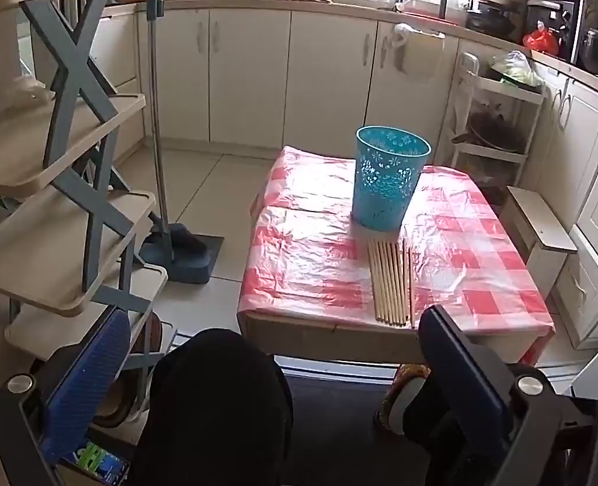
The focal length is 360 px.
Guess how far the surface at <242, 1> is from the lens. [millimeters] 1381 millimeters
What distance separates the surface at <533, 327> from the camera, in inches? 18.9 inches
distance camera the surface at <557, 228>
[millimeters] 1081 millimeters
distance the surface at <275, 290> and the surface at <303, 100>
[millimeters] 1256 millimeters
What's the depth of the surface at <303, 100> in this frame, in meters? 1.538 meters
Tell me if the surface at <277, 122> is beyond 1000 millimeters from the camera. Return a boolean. true
